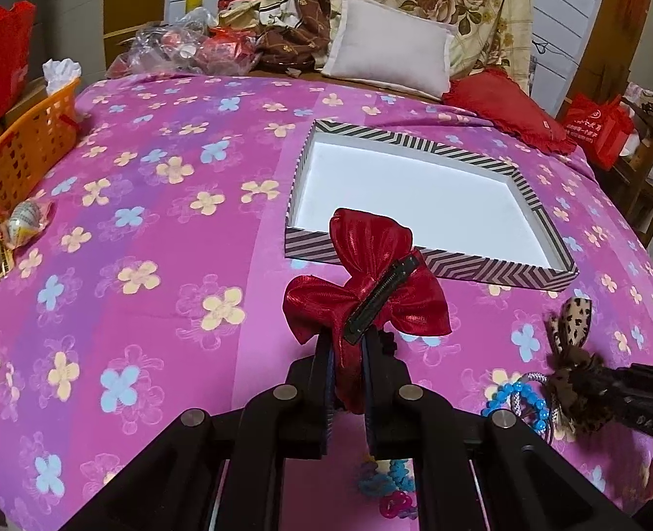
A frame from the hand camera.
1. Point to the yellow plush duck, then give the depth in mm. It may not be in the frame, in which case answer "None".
None
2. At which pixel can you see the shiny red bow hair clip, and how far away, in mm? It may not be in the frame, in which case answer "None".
(367, 288), 125 mm
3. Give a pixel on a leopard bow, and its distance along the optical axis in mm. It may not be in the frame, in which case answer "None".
(570, 325), 214 mm
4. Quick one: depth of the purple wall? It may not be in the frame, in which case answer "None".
None
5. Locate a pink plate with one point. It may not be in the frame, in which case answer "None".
None
